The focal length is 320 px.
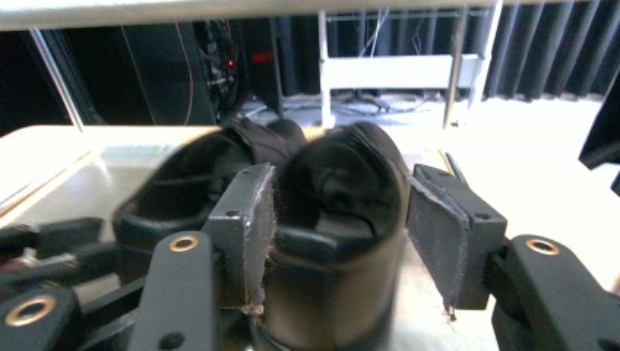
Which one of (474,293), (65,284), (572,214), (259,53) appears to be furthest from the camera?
(259,53)

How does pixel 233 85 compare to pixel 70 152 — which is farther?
pixel 233 85

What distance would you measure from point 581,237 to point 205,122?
1.802 meters

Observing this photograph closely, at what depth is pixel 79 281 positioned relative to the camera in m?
0.177

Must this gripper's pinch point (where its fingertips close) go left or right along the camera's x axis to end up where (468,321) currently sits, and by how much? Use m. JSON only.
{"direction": "right", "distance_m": 0.095}

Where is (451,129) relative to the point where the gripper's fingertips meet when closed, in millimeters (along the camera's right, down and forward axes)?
(187, -70, 325)

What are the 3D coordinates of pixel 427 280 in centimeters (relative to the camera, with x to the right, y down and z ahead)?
(8.7, 7.7, 23.4)

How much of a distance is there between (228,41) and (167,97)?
67.9cm

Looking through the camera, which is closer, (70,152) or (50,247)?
(50,247)

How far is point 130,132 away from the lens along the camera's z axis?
49.1cm

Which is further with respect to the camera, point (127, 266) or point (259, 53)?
point (259, 53)

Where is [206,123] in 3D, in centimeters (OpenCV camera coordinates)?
(-59.2, -29.7, 183.3)

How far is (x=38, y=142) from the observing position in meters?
0.478

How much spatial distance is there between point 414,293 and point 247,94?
2.256m

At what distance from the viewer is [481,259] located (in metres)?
0.072

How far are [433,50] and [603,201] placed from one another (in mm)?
2123

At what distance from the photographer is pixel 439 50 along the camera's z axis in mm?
2151

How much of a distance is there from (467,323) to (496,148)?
26.1 centimetres

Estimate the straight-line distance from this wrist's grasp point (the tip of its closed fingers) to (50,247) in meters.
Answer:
0.200

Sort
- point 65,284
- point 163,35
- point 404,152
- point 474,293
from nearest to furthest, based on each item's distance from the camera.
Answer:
point 474,293
point 65,284
point 404,152
point 163,35

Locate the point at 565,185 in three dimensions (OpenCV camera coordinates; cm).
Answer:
(26.4, 1.0, 32.5)

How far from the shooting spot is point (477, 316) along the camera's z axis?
209mm

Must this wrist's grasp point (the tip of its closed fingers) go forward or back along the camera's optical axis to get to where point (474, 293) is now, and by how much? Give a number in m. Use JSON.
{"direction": "back", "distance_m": 0.038}

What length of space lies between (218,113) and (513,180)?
186.6 centimetres

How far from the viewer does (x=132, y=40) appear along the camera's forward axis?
1.590 meters

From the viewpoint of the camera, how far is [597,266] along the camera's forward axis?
23.9 centimetres

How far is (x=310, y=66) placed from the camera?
7.584 feet
